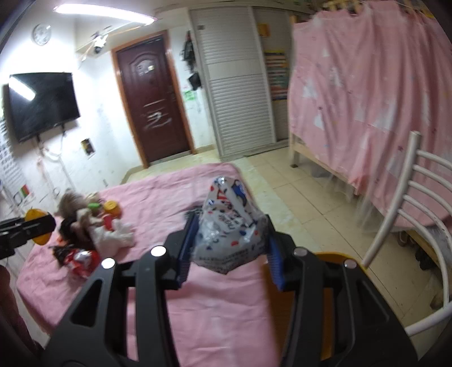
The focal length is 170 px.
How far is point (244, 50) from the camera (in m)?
1.633
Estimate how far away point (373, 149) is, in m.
0.748
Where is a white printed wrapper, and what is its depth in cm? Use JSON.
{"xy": [229, 240], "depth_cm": 8.9}
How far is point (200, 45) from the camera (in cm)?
150.3
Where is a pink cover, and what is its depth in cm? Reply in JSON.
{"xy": [220, 319], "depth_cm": 12.4}
